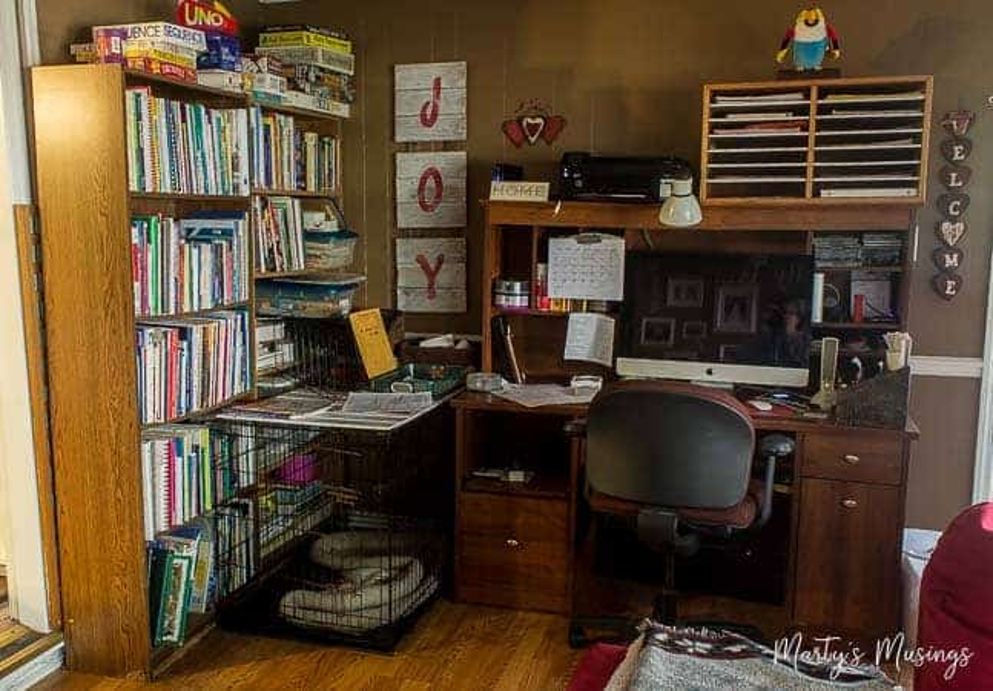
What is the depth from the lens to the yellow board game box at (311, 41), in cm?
333.4
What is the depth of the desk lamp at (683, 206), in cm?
289.6
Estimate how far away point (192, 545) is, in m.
2.896
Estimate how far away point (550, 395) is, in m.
3.168
